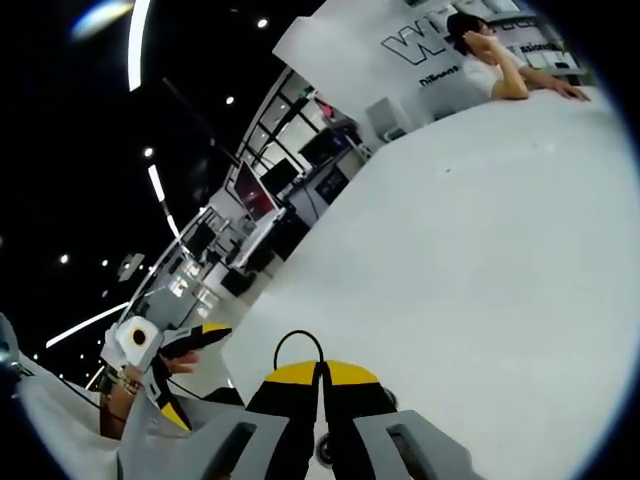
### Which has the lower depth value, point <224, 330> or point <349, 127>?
That would be point <224, 330>.

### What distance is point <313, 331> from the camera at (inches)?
12.7 inches, roughly.

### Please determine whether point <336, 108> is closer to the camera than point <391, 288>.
no

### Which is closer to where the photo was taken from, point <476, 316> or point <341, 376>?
point <341, 376>

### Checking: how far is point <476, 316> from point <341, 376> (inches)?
I'd say 6.2 inches.

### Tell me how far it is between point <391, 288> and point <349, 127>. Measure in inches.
~92.7 inches

